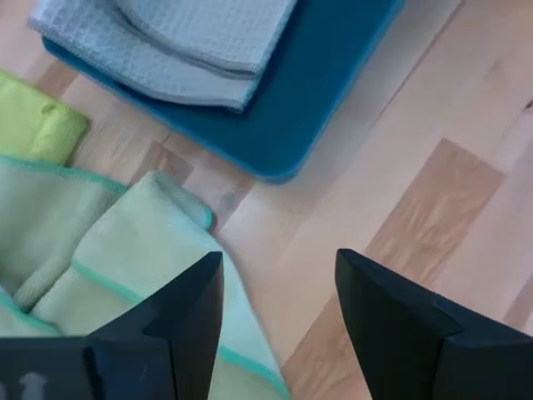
Tell me the distance from the viewpoint to the sage towel seen at [52, 250].
Answer:
roughly 257 millimetres
In the photo, does the sage towel seen at [52, 250] appear to the left of the hand? True or false?
Answer:
true
